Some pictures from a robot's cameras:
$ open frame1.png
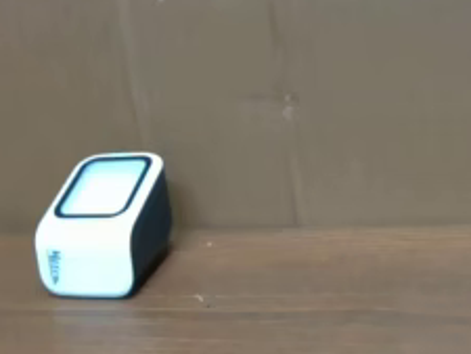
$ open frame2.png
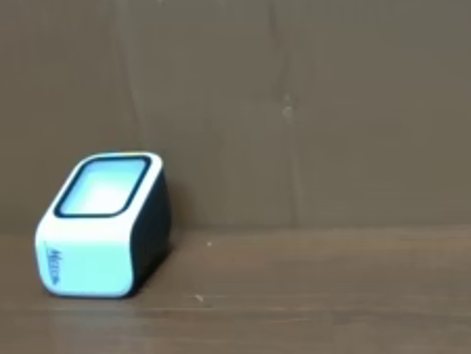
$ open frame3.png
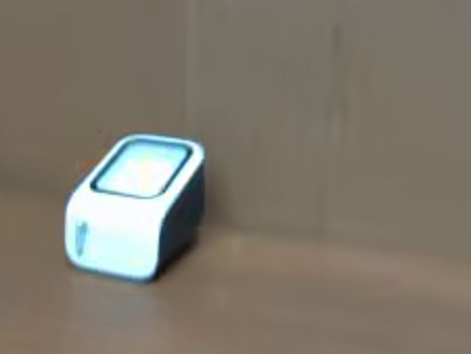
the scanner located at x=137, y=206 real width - 12 cm
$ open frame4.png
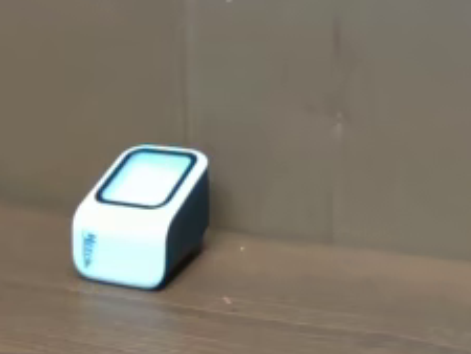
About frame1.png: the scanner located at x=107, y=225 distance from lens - 55 cm
